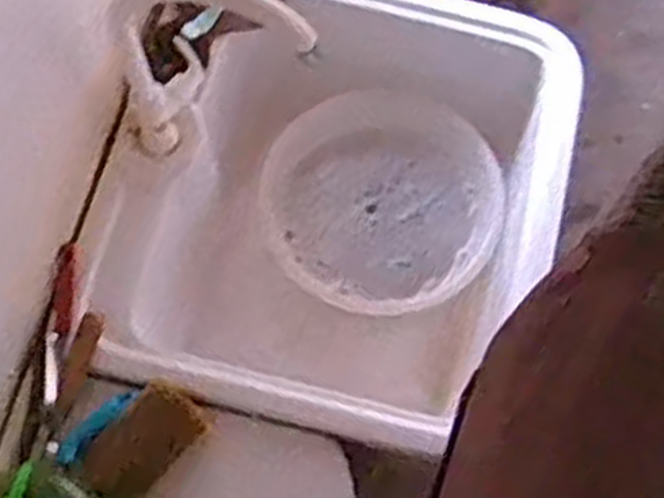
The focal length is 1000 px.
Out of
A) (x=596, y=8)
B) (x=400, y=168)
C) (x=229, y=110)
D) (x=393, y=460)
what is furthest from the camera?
(x=596, y=8)

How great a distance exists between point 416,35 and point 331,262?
0.914 ft

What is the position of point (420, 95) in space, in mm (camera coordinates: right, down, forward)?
(107, -185, 1209)

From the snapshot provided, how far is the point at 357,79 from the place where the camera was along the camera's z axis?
1.213 m

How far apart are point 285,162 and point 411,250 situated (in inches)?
7.15

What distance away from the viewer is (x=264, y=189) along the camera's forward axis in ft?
3.790

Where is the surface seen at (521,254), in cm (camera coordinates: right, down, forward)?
(20.3, 0.6, 107.4)

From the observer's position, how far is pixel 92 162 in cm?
101.3

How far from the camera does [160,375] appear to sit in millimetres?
959

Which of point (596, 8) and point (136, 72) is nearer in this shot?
point (136, 72)

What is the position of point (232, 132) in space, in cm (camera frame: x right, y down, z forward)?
(-11.1, -12.9, 111.6)

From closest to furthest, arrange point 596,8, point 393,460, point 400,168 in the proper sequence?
point 393,460 < point 400,168 < point 596,8

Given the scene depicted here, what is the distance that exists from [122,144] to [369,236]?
12.45 inches

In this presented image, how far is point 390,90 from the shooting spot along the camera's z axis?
1214 mm

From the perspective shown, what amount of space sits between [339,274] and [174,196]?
212 millimetres

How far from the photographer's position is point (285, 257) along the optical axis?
114.1 cm

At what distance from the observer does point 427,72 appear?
1184 millimetres

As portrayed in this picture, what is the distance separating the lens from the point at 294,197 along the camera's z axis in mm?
1173

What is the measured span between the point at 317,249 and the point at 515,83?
298 mm

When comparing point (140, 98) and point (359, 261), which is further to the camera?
point (359, 261)

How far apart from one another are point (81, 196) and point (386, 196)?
373 mm

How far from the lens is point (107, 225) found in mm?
1014
